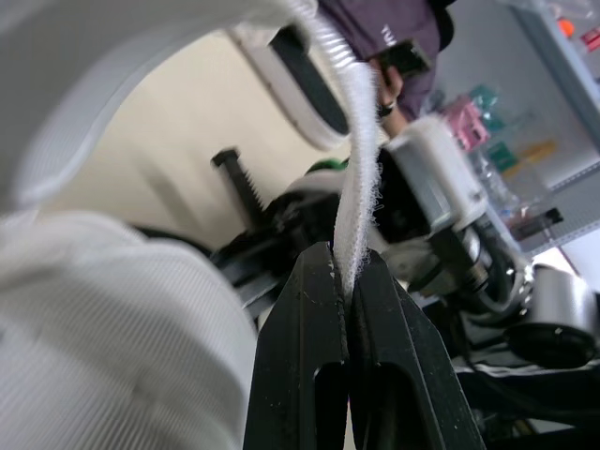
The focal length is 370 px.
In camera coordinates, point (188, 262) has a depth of 11 centimetres.
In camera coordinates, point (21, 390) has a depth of 7 centimetres.
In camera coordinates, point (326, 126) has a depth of 36 centimetres.
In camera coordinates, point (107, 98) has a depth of 8 centimetres.
